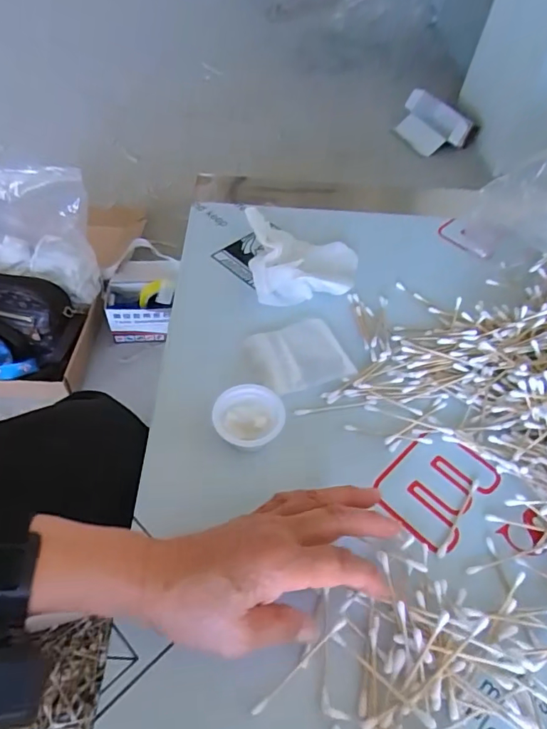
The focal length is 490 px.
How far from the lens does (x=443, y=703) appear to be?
0.938 feet

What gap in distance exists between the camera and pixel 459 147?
151.2 centimetres

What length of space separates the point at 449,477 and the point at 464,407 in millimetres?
66

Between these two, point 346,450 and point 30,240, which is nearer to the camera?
point 346,450

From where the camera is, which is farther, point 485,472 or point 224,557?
point 485,472

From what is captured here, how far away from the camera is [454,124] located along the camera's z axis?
4.951ft

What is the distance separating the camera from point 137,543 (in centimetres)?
28.3

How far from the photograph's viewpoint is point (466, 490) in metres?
0.374

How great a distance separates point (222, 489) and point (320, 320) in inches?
7.29

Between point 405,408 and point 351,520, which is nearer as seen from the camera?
point 351,520

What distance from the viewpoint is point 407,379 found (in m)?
0.428

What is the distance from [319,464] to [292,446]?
0.026 m

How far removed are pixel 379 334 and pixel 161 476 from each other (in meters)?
0.237

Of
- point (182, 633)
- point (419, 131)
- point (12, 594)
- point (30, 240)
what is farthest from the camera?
point (419, 131)

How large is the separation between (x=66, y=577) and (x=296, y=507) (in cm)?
13.5

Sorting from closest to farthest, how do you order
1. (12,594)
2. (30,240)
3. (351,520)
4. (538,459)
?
(12,594) → (351,520) → (538,459) → (30,240)

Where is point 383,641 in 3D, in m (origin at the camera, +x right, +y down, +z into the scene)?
(0.070, 0.175, 0.308)

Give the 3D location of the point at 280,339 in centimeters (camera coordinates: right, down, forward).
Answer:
(0.7, -2.3, 44.6)

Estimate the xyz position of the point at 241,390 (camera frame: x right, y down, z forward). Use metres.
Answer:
(-0.026, 0.021, 0.385)

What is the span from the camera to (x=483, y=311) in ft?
1.503

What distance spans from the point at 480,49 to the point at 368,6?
32.69 inches

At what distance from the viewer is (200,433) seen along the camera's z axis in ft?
1.272

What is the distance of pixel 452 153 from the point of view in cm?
153.4
